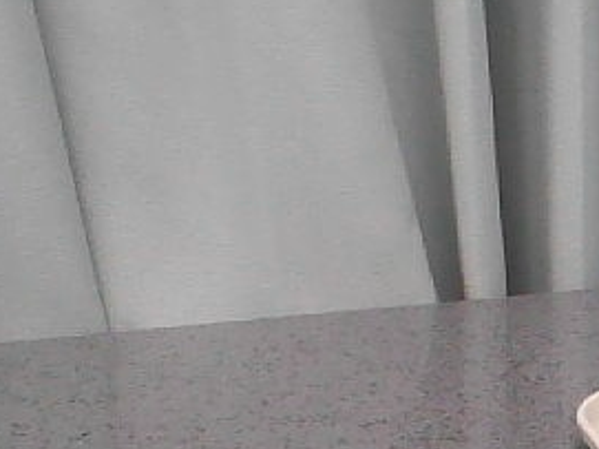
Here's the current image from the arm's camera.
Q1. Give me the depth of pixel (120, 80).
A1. approximately 24.5 inches

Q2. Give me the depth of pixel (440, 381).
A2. approximately 19.8 inches

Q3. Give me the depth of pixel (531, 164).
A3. approximately 25.6 inches

